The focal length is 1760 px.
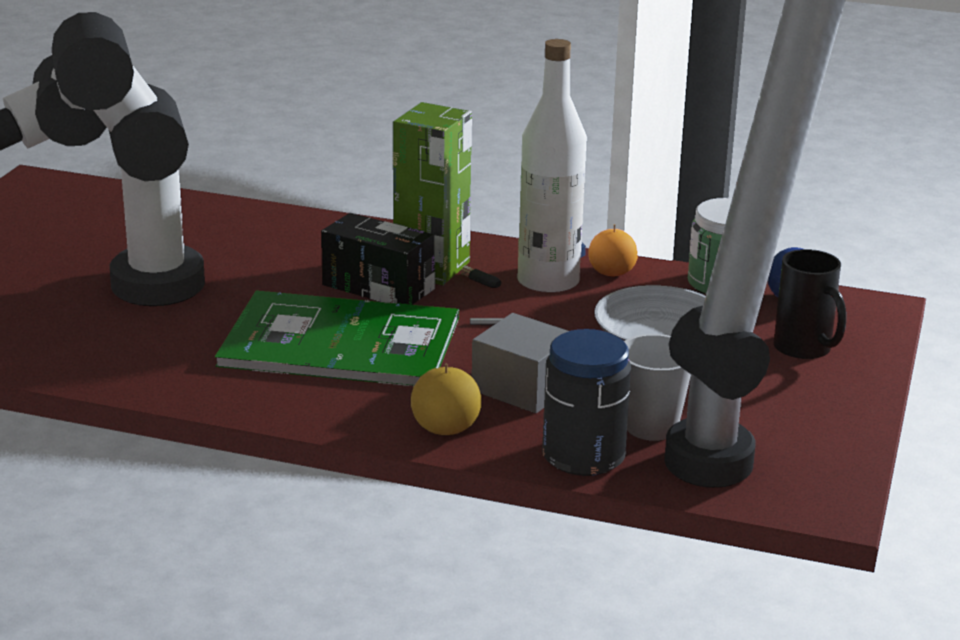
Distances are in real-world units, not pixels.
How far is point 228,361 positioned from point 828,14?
0.765 metres

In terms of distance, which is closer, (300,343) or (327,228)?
(300,343)

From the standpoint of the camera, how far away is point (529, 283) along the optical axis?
2136 millimetres

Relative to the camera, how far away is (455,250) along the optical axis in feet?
7.061

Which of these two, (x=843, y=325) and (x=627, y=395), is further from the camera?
(x=843, y=325)

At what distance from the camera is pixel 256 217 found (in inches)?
90.90

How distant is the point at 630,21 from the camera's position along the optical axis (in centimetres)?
295.8

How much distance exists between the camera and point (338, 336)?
1.994 meters

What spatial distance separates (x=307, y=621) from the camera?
3040 mm

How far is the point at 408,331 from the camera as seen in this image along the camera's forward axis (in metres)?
2.007

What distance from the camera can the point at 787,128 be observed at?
5.312 feet

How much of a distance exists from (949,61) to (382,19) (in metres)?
1.879

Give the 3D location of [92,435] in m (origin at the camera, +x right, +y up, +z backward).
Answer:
(-0.784, -0.234, -3.568)

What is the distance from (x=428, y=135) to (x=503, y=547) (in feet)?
4.427

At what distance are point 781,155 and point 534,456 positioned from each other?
0.404 meters

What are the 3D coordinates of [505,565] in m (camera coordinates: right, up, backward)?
(0.046, -0.445, -3.196)

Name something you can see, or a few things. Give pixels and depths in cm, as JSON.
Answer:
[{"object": "bottle", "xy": [552, 182], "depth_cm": 206.6}, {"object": "book", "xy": [338, 338], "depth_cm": 199.0}]

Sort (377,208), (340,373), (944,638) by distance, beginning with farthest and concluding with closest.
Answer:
(377,208)
(944,638)
(340,373)
